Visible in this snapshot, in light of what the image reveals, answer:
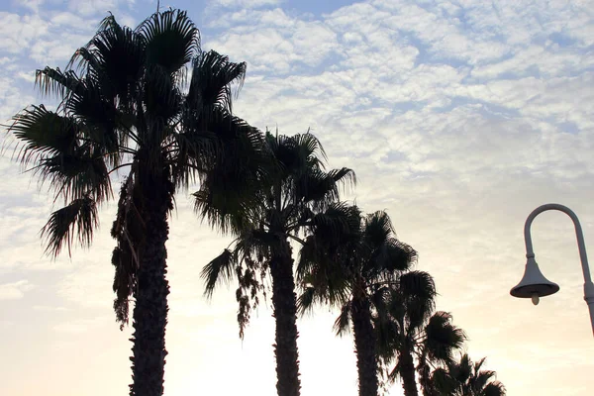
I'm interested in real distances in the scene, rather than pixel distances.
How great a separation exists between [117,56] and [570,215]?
8.18 metres

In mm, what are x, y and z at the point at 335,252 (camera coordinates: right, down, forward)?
(971, 1399, 18859)

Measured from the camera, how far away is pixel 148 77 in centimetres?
1283

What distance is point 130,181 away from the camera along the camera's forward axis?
12.7 meters

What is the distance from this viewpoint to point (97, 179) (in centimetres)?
1254

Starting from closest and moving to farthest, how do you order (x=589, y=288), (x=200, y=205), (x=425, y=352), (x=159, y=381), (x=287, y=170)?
(x=589, y=288) → (x=159, y=381) → (x=200, y=205) → (x=287, y=170) → (x=425, y=352)

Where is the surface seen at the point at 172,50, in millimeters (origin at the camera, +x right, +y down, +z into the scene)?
(-2231, -2640, 13297)

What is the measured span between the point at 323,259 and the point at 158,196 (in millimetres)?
6856

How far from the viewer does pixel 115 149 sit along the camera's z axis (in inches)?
508

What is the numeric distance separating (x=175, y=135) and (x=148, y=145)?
19.9 inches

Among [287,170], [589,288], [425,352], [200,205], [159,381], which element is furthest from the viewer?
[425,352]

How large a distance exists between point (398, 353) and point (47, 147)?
16553 mm

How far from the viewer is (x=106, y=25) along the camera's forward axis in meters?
13.0

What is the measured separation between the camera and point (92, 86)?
42.4 feet

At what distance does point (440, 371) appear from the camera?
26.5 metres

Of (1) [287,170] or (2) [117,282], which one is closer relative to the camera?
(2) [117,282]

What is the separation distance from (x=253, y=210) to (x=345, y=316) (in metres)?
11.8

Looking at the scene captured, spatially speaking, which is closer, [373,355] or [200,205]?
[200,205]

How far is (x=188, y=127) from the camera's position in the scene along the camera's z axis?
13.1 m

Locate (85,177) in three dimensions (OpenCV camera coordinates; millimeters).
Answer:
(-3539, -340, 12398)

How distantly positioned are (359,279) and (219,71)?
9.48 m

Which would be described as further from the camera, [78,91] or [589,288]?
[78,91]

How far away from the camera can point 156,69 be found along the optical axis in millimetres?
12852
